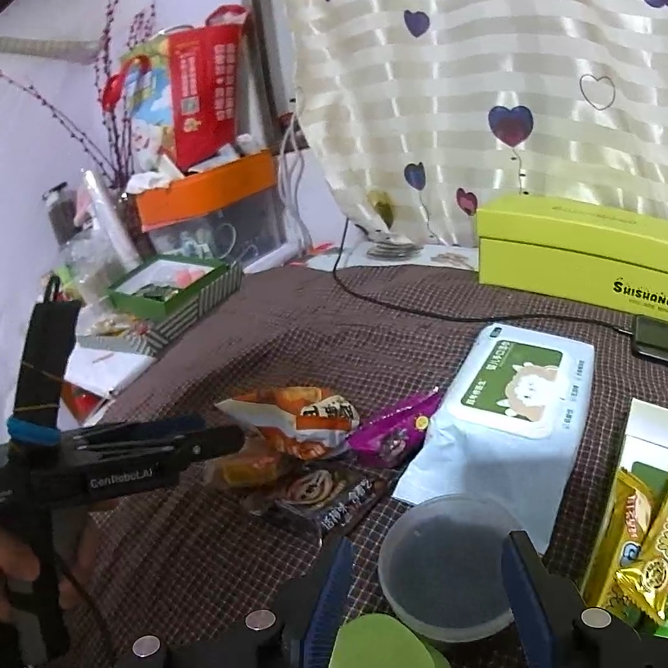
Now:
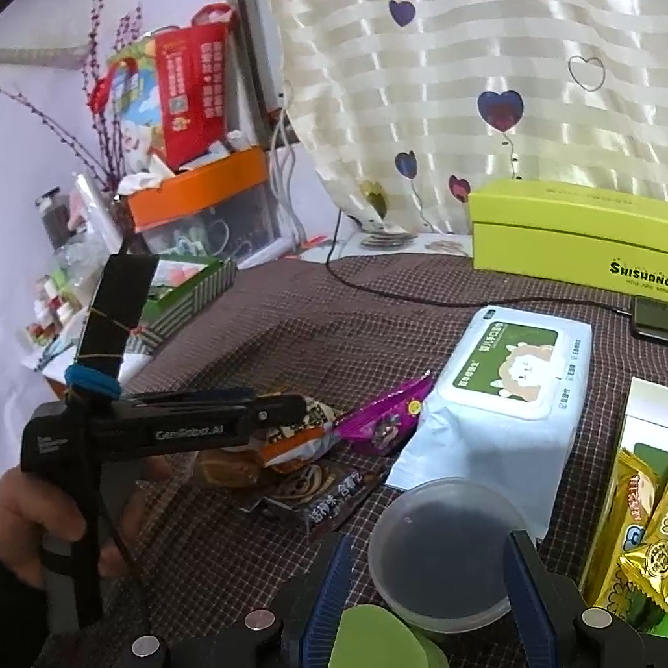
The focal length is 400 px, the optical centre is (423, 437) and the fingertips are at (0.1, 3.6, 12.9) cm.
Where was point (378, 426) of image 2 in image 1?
[386, 439]
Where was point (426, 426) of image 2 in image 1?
[434, 442]
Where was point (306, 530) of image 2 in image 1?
[318, 537]
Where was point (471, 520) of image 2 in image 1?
[478, 534]
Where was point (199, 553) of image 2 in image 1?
[206, 556]
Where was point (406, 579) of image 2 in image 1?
[414, 589]
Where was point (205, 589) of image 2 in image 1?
[212, 592]
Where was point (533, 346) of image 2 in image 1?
[538, 366]
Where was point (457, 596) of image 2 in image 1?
[462, 606]
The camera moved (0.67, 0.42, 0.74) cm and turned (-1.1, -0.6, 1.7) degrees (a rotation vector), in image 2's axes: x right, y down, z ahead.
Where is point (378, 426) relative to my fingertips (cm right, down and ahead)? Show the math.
Same point in image 1: (386, 439)
Lens distortion: small
Corrected for the turn = (386, 439) rotated by (1.1, 0.6, -1.7) degrees = (390, 432)
Shift in x = 390 − 378 = 12 px
Pixels from centre = 390 − 423 = -33 px
Depth = (focal length × move right − pixels from centre × move ahead) ÷ shift = (400 × 0.67 − (-33) × 0.74) ÷ 12 = (268 − (-24.42)) ÷ 12 = 292.42 ÷ 12 = 24.4 cm
Right of the camera = (x − centre x) × depth ÷ focal length = (378 − 423) × 24.4 ÷ 400 = -2.7 cm
Down from the camera = (y − centre y) × depth ÷ focal length = (426 − 437) × 24.4 ÷ 400 = -0.7 cm
From the fingertips = (right, down, depth) − fingertips = (-2.7, -0.7, 24.4) − (0.1, 3.6, 12.9) = (-2.8, -4.3, 11.5) cm
Between the fingers? no
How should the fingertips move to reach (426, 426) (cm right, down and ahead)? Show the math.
Same point in image 1: (434, 442)
Lens distortion: small
Corrected for the turn = (434, 442) rotated by (1.1, 0.6, -1.7) degrees = (438, 434)
Shift in x = 438 − 426 = 12 px
Pixels from centre = 438 − 423 = 15 px
Depth = (focal length × move right − pixels from centre × move ahead) ÷ shift = (400 × 0.67 − 15 × 0.74) ÷ 12 = (268 − 11.1) ÷ 12 = 256.9 ÷ 12 = 21.4 cm
Right of the camera = (x − centre x) × depth ÷ focal length = (426 − 423) × 21.4 ÷ 400 = 0.2 cm
Down from the camera = (y − centre y) × depth ÷ focal length = (426 − 437) × 21.4 ÷ 400 = -0.6 cm
From the fingertips = (right, down, depth) − fingertips = (0.2, -0.6, 21.4) − (0.1, 3.6, 12.9) = (0.1, -4.2, 8.5) cm
Between the fingers? no
